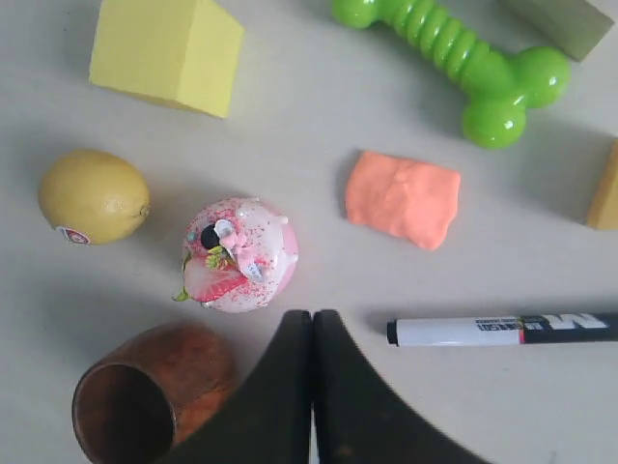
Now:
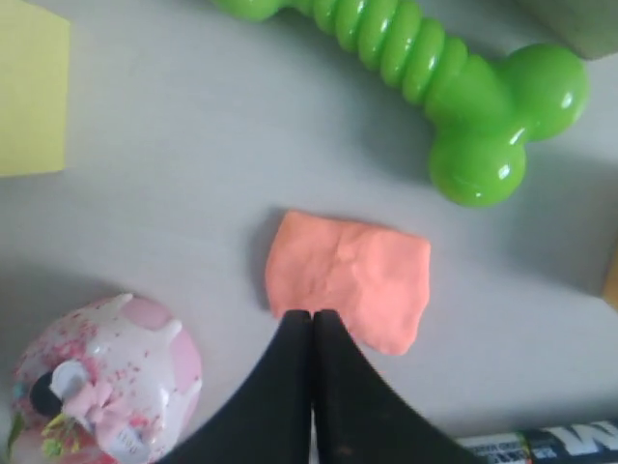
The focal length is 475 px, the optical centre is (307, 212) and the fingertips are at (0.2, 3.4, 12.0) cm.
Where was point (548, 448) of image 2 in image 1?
[537, 323]
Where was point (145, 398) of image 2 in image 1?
[265, 248]
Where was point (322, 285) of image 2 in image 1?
[383, 196]
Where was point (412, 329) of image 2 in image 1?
[443, 230]
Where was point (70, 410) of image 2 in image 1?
[224, 243]
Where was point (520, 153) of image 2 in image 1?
[521, 113]
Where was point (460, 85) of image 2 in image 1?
[481, 67]
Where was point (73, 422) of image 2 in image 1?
[224, 252]
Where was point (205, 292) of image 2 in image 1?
[305, 202]
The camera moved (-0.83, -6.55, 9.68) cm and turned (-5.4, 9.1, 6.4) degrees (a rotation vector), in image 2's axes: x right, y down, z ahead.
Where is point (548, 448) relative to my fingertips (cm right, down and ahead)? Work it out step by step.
Same point in image 1: (537, 323)
Lens distortion: small
Corrected for the turn = (537, 323) rotated by (5.4, -9.1, -6.4) degrees = (455, 251)
Parallax in y = 251 − 448 = -197 px
Pixels from centre = 251 − 212 = 39 px
Depth = (focal length × move down − pixels from centre × move ahead) ÷ parallax = (475 × (-6.55) − 39 × 9.68) ÷ (-197) = (-3111.25 − 377.52) ÷ (-197) = -3488.77 ÷ (-197) = 17.7 cm
Right of the camera = (x − centre x) × depth ÷ focal length = (548 − 307) × 17.7 ÷ 475 = 9.0 cm
Down from the camera = (y − centre y) × depth ÷ focal length = (448 − 212) × 17.7 ÷ 475 = 8.8 cm
From the fingertips = (right, down, depth) − fingertips = (9.0, 8.8, 17.7) − (0.2, 3.4, 12.0) = (8.8, 5.4, 5.7) cm
Between the fingers? no
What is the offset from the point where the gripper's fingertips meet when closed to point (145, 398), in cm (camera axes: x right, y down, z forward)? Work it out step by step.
Same point in image 1: (265, 248)
Lens distortion: small
Corrected for the turn = (265, 248) rotated by (5.4, -9.1, -6.4) degrees = (189, 212)
Parallax in y = 212 − 398 = -186 px
Pixels from centre = 212 − 212 = 0 px
Depth = (focal length × move down − pixels from centre × move ahead) ÷ parallax = (475 × (-6.55) − 0 × 9.68) ÷ (-186) = (-3111.25 − 0) ÷ (-186) = -3111.25 ÷ (-186) = 16.7 cm
Right of the camera = (x − centre x) × depth ÷ focal length = (145 − 307) × 16.7 ÷ 475 = -5.7 cm
Down from the camera = (y − centre y) × depth ÷ focal length = (398 − 212) × 16.7 ÷ 475 = 6.5 cm
From the fingertips = (right, down, depth) − fingertips = (-5.7, 6.5, 16.7) − (0.2, 3.4, 12.0) = (-5.9, 3.1, 4.7) cm
Between the fingers? no
